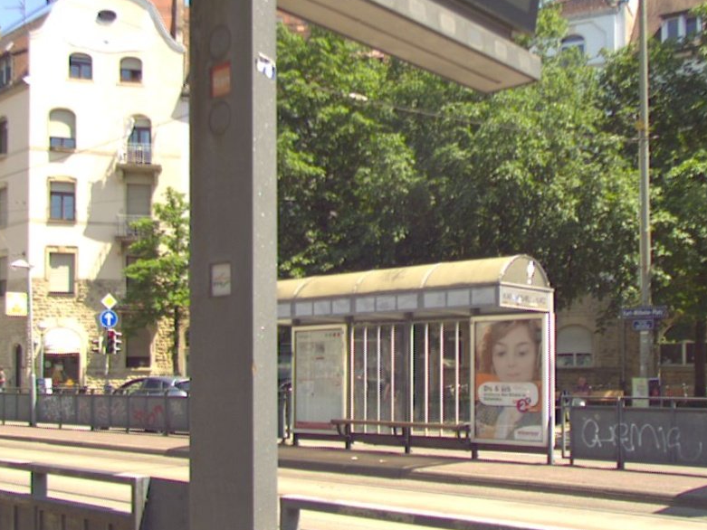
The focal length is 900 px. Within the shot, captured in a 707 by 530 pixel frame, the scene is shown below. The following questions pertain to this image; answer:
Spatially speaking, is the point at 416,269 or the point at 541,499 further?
the point at 416,269

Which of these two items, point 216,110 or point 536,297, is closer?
point 216,110

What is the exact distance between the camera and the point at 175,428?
18475 mm

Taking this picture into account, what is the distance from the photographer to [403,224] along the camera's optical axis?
84.1ft

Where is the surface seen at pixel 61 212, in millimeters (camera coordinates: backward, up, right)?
(-44330, 2440, -14277)

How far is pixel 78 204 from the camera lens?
44.4 meters

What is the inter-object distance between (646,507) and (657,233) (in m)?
16.6

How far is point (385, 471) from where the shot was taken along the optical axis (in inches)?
482

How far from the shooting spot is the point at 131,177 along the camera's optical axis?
45.2m

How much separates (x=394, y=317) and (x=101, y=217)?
32.9 m

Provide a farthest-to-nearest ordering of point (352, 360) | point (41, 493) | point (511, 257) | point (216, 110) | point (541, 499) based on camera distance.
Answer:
point (352, 360), point (511, 257), point (41, 493), point (541, 499), point (216, 110)

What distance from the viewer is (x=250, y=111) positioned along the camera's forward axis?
2700 mm

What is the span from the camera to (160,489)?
1128 centimetres

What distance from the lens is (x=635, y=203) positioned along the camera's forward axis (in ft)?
73.0

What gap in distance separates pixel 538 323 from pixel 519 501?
336 cm

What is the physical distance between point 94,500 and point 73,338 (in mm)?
34655

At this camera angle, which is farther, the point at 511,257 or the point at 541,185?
the point at 541,185

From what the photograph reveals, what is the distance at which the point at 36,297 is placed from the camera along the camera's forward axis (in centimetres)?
4321

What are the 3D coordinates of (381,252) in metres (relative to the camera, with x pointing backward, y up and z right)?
(-26.33, 0.33, 0.81)

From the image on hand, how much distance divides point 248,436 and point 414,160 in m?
12.7

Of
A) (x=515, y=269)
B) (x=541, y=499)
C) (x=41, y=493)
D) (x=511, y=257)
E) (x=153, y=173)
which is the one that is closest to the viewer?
(x=541, y=499)

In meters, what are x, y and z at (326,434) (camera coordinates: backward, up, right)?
(-15.42, -2.85, -0.47)

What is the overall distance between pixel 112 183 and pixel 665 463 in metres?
37.6
